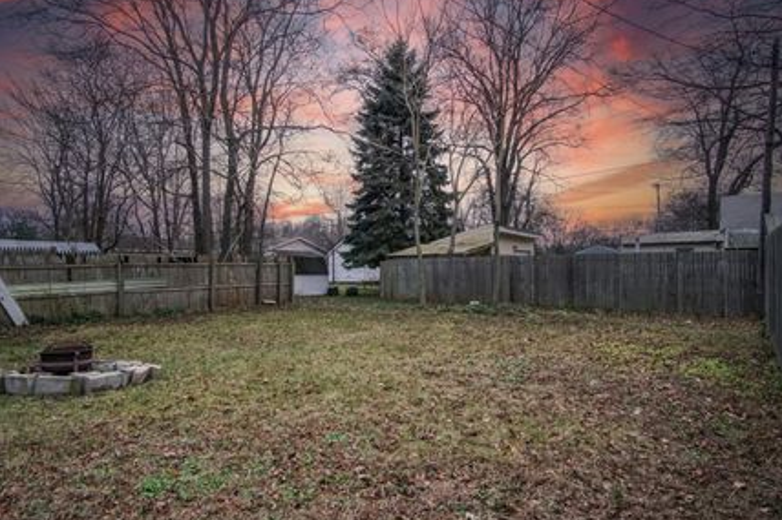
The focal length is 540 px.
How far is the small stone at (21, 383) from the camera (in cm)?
591.0
